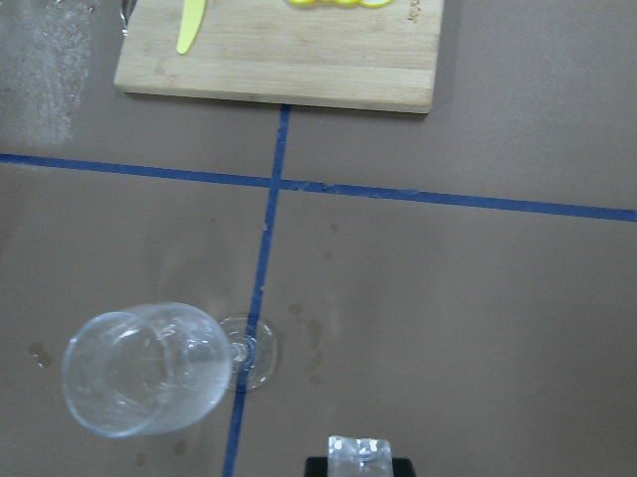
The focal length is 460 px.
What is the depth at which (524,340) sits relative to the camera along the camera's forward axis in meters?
0.389

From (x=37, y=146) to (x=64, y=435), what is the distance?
307 mm

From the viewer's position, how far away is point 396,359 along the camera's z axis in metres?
0.402

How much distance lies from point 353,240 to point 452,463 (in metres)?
0.205

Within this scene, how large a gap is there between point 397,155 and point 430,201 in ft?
0.178

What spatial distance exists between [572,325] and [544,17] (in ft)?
0.951

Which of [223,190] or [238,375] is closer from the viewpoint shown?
[238,375]

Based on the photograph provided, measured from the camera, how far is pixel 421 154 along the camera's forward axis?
0.433 m

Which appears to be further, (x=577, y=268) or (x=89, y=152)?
(x=89, y=152)

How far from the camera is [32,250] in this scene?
0.483 m

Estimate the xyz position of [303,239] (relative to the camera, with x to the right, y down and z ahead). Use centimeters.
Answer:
(-1.6, 0.3, 43.6)

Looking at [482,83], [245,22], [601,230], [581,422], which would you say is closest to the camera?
[581,422]

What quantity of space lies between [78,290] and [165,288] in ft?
0.312

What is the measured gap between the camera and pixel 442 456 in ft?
1.249

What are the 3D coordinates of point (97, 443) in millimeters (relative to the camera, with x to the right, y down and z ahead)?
(-209, 195, 432)

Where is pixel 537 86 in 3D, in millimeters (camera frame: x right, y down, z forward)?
(203, -140, 427)

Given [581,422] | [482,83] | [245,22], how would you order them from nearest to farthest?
[581,422] → [482,83] → [245,22]

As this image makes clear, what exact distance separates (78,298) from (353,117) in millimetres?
330

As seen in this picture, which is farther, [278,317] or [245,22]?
[245,22]

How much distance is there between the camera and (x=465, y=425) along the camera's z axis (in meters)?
0.383

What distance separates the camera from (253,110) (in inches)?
18.59

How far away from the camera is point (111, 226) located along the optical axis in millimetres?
473

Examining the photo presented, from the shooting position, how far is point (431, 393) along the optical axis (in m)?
0.392
